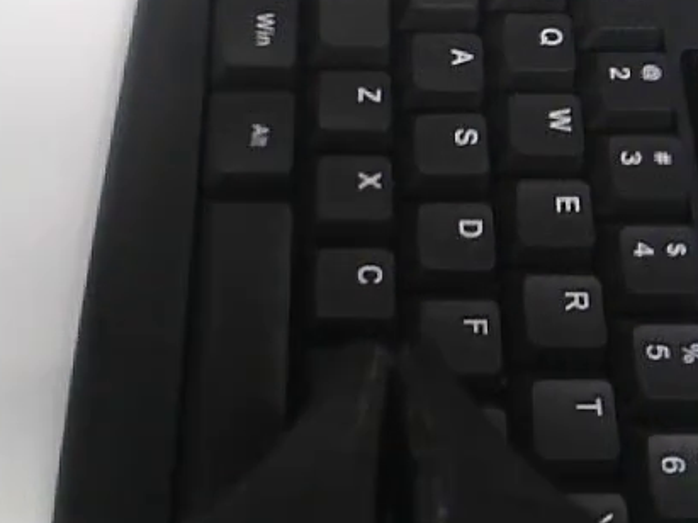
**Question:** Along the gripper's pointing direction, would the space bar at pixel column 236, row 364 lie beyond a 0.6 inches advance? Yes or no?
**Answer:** yes

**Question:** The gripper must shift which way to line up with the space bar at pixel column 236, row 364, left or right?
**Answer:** left

